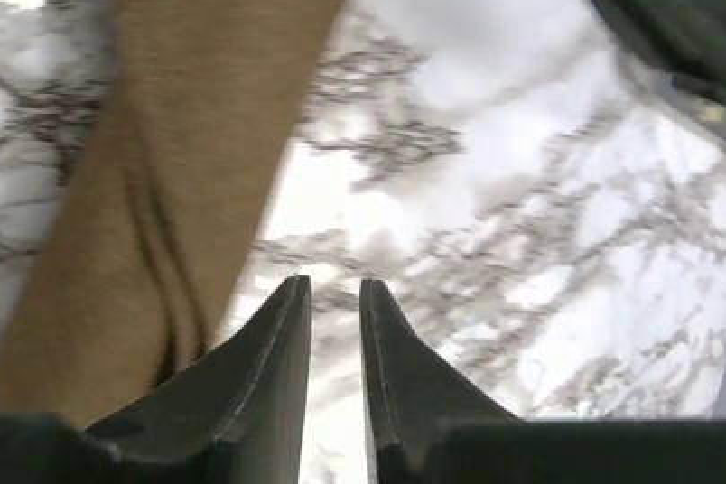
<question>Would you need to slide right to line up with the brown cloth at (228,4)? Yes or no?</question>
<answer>No.</answer>
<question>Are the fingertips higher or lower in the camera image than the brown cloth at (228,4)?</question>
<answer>Lower.</answer>
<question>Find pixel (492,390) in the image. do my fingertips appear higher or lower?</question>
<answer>Higher.</answer>
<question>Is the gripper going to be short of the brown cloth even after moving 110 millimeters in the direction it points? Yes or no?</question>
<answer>No.</answer>
